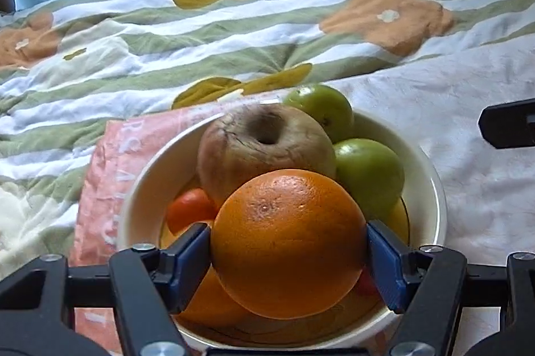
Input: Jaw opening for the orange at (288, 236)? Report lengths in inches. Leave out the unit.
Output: 2.0
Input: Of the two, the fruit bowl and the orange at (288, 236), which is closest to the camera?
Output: orange
